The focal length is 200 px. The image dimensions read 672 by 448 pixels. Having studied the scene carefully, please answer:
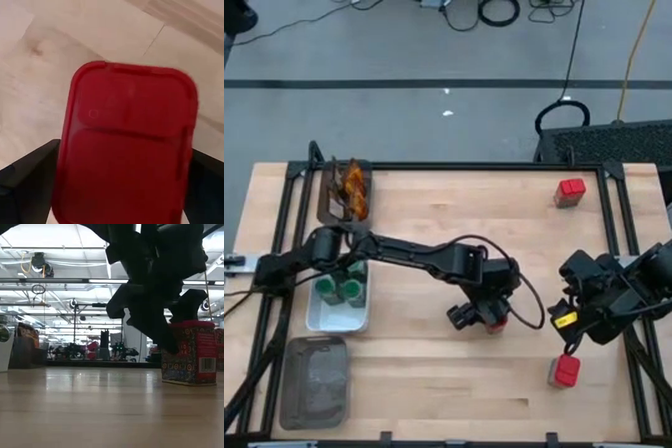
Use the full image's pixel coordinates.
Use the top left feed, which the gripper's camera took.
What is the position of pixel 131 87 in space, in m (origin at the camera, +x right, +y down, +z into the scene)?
(0.007, -0.009, 0.078)

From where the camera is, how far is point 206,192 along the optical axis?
0.252 feet

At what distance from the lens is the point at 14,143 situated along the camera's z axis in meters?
0.160

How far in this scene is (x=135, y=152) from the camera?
0.077m

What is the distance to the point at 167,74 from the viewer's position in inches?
3.09

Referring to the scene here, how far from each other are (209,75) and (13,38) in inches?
6.36

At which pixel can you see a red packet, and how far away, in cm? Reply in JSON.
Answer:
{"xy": [126, 143], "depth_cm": 7.8}

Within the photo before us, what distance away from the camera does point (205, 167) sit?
3.01 inches

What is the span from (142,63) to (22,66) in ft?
0.327

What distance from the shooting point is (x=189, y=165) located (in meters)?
0.078

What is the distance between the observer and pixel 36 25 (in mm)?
168

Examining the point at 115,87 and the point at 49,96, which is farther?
the point at 49,96

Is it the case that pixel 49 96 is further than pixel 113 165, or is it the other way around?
pixel 49 96

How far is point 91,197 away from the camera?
77 mm

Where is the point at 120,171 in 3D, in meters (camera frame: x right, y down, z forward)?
(0.003, 0.023, 0.077)
